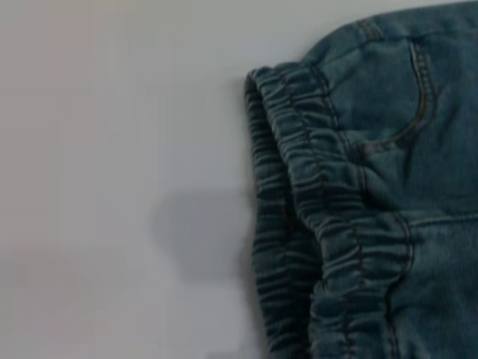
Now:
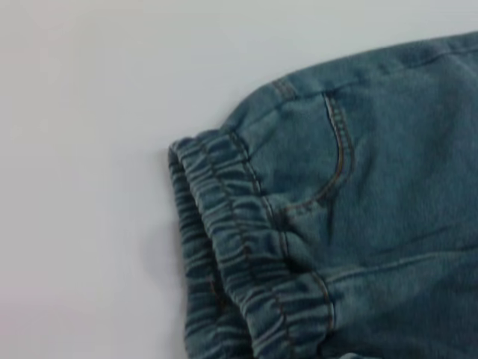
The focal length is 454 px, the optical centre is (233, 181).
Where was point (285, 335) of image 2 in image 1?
[358, 264]
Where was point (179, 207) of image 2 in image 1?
[253, 133]
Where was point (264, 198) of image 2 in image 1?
[342, 133]
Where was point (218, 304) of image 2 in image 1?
[287, 229]
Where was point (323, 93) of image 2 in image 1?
[408, 38]
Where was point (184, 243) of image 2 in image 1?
[257, 165]
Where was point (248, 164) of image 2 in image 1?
[327, 99]
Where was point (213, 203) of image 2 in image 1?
[290, 131]
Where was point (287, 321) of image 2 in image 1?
[363, 251]
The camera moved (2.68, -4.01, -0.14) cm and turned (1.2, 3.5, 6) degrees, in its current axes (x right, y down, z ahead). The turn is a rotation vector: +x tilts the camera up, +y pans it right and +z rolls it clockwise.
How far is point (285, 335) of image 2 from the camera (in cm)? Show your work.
Match in image 1: (358, 264)
Lens distortion: small
Corrected for the turn = (358, 264) rotated by (-1.2, -3.5, -6) degrees = (337, 261)
Shift in y = 261 − 335 = -74 px
Pixels from centre = 261 − 181 = 80 px
Depth = (focal length × move down − pixels from centre × move ahead) / shift = (454 × (-4.01) − 80 × (-0.14)) / (-74) = (-1820.54 − (-11.2)) / (-74) = -1809.34 / (-74) = 24.5 cm
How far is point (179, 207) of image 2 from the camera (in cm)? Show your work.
Match in image 1: (253, 133)
Lens distortion: small
Corrected for the turn = (253, 133) rotated by (-1.2, -3.5, -6) degrees = (221, 142)
Shift in y = 142 − 207 = -65 px
Pixels from centre = 142 − 181 = -39 px
Depth = (focal length × move down − pixels from centre × move ahead) / shift = (454 × (-4.01) − (-39) × (-0.14)) / (-65) = (-1820.54 − 5.46) / (-65) = -1826 / (-65) = 28.1 cm
